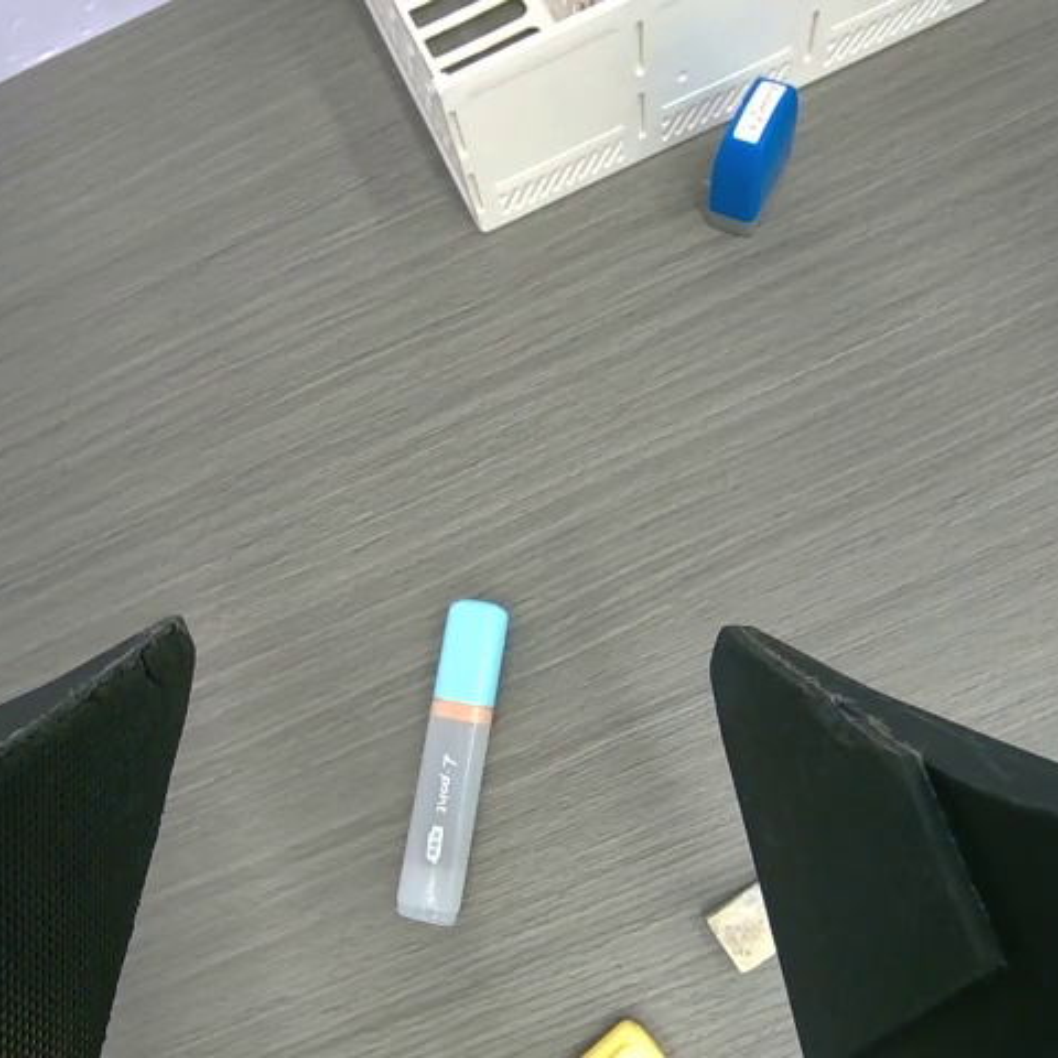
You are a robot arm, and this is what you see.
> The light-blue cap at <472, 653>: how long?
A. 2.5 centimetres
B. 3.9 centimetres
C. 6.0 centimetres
B. 3.9 centimetres
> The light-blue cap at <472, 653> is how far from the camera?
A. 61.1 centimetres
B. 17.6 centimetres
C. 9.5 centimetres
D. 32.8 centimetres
D. 32.8 centimetres
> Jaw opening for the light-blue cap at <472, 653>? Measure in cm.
2.3 centimetres
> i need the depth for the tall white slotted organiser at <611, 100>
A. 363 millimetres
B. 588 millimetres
A. 363 millimetres
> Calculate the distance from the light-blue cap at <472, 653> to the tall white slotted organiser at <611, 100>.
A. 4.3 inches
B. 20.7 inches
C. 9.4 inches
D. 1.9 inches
C. 9.4 inches
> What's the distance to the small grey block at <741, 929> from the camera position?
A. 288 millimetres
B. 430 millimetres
A. 288 millimetres
